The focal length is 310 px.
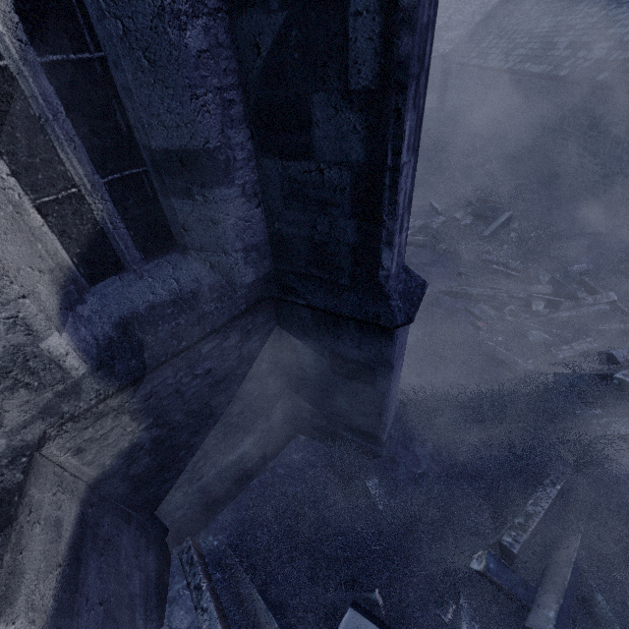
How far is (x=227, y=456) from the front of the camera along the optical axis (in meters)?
3.80

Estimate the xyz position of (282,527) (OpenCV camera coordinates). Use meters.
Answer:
(-0.34, 2.28, 3.37)

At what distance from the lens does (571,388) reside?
452 cm

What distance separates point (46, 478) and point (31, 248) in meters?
1.50

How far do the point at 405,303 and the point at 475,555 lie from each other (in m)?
2.46

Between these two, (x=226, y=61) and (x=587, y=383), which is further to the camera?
(x=587, y=383)

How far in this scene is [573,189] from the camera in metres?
10.1

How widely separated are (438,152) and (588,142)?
6300mm

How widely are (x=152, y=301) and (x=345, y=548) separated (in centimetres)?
301

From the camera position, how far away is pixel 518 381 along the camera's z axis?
16.0 ft

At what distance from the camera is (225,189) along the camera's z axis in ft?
7.63

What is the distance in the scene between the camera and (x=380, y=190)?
213 cm

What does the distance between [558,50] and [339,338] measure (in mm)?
15733

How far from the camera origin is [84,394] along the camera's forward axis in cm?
221

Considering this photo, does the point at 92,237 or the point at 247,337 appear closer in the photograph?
the point at 92,237

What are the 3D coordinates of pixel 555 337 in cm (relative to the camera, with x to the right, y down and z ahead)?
(408, 39, 531)

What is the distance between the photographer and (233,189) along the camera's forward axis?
7.77 ft

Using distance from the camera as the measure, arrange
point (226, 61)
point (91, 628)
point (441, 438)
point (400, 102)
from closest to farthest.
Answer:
point (400, 102) → point (226, 61) → point (91, 628) → point (441, 438)

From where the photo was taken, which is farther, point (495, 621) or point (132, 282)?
point (495, 621)

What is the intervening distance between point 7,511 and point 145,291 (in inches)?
60.2

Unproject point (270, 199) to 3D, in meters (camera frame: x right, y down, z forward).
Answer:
(-0.36, -0.94, 2.56)

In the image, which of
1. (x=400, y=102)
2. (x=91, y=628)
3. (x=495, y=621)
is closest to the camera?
(x=400, y=102)

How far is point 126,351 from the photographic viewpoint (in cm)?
236
